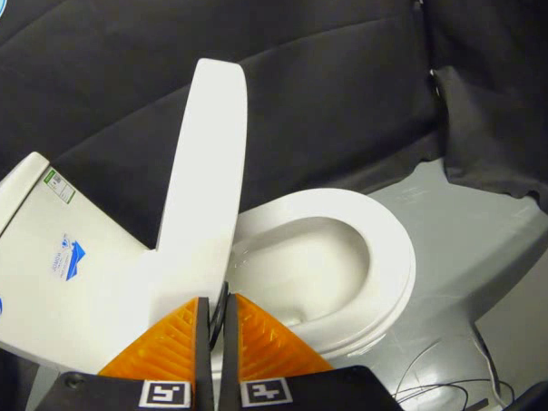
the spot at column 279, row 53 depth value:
670 mm
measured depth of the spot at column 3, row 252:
269 mm
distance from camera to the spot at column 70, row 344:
315 mm
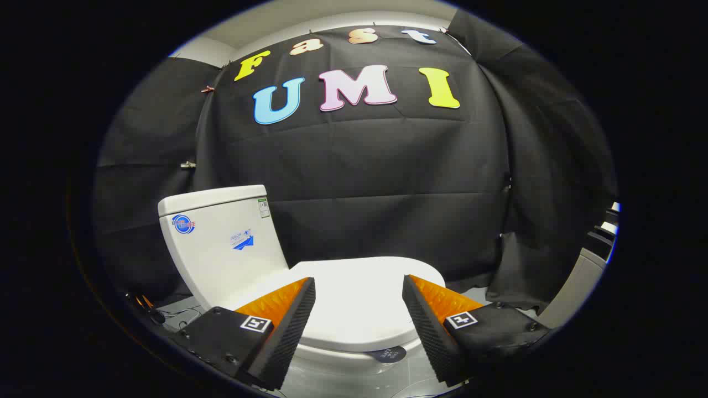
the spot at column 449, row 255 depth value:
819 mm
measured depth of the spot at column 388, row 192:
797 mm
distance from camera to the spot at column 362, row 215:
822 mm
